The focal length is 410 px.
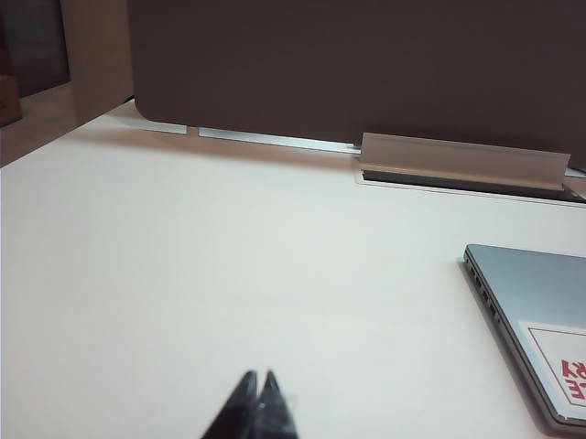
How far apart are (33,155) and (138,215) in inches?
10.40

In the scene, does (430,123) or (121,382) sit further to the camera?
(430,123)

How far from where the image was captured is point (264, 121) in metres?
0.761

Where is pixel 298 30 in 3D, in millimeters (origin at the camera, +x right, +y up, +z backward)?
(-4, 308, -675)

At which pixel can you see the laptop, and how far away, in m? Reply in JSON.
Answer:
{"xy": [540, 303], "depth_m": 0.382}

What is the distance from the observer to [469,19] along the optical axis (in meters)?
0.652

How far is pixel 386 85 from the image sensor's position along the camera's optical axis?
0.713m

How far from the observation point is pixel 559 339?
1.107ft

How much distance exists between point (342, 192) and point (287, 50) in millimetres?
265

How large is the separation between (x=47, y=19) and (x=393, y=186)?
1803mm

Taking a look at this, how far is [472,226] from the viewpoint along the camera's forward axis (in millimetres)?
559

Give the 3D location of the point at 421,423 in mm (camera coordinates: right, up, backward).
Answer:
(81, -136, -279)

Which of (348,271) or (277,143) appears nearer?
(348,271)

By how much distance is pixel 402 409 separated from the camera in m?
0.288

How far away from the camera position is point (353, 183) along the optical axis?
2.154 ft

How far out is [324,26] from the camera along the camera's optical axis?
670mm

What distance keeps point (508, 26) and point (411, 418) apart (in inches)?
24.72

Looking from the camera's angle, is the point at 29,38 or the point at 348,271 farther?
the point at 29,38
